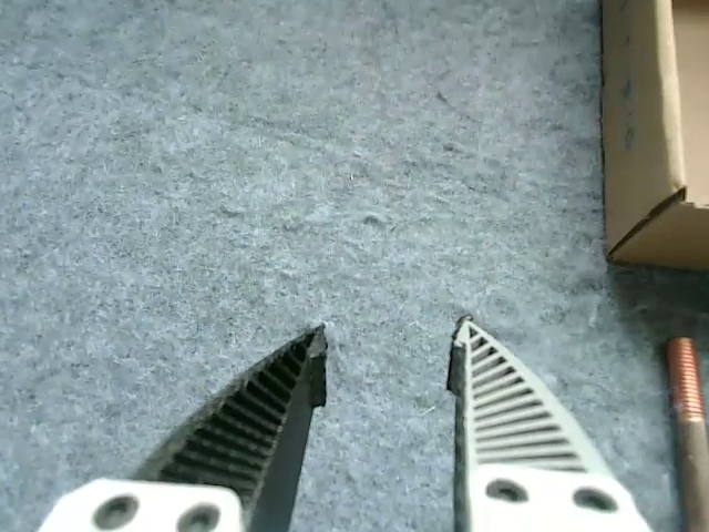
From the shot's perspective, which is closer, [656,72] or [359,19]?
[656,72]

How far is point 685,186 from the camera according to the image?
0.475ft

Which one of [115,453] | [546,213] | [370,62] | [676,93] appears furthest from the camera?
[370,62]

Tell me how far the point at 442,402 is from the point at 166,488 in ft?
0.386

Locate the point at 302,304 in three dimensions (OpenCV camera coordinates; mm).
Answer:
(-20, 15, 195)

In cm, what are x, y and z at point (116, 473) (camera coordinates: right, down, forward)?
(-8.3, 7.3, 17.5)

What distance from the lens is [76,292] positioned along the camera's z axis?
20.4 cm

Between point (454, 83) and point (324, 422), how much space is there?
0.526 feet

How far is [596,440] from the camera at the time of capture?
0.553 feet

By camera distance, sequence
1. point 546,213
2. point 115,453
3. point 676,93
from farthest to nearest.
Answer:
1. point 546,213
2. point 115,453
3. point 676,93

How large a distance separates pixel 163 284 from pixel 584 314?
0.536ft

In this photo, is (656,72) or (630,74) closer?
(656,72)

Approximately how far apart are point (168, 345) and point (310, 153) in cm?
10.0

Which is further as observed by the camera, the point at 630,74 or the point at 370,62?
the point at 370,62

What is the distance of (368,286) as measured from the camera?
0.642 feet

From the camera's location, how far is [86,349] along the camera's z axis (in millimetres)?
194

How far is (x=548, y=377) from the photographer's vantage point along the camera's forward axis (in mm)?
177

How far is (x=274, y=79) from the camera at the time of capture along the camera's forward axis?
24.1 cm

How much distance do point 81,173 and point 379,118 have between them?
0.450 feet

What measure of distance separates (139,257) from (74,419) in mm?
66

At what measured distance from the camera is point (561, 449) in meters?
0.085

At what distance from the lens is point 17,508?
0.173 m

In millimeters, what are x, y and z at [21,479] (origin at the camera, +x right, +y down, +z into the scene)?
(-118, 76, 177)
